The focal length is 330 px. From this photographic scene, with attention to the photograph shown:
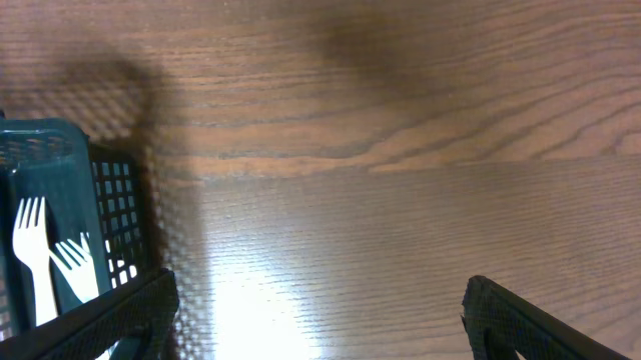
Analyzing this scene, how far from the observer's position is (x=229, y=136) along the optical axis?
271mm

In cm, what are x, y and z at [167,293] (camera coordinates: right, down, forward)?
(-4.3, 3.3, 9.3)

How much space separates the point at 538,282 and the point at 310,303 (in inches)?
8.03

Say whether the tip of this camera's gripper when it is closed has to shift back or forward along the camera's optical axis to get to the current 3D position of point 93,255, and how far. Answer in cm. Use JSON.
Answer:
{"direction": "forward", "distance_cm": 9.0}

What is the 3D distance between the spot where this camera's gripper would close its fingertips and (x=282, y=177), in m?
0.18

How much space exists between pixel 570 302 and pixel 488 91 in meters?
0.20

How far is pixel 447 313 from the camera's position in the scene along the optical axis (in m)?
0.28

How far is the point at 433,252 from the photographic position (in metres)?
0.28

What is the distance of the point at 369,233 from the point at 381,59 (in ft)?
0.49

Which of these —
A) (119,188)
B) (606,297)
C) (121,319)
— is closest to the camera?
(121,319)

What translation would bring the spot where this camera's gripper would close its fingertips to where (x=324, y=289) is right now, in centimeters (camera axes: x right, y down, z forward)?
(0.6, 6.0, 18.4)

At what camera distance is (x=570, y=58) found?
0.929ft

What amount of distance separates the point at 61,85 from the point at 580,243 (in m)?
0.47

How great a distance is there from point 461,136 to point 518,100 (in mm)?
60

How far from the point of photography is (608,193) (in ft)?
0.95

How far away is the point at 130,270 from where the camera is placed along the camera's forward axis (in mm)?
229

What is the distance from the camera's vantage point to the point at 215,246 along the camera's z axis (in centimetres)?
27.3

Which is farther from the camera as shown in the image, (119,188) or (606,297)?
(606,297)

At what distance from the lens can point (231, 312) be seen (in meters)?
0.28

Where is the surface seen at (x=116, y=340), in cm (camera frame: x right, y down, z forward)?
(-4.3, 3.4, 6.8)

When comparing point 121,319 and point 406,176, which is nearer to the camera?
point 121,319

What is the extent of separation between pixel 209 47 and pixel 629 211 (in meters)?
0.40

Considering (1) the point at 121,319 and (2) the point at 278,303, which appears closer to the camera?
(1) the point at 121,319

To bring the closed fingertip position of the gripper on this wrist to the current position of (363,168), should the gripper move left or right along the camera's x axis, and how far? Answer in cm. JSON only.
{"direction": "right", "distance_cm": 3.9}

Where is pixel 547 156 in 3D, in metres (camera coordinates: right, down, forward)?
(0.203, -0.020, 0.285)

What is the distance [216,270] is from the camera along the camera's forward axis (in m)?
0.27

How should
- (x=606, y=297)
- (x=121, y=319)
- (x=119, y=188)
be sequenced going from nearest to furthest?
(x=121, y=319) < (x=119, y=188) < (x=606, y=297)
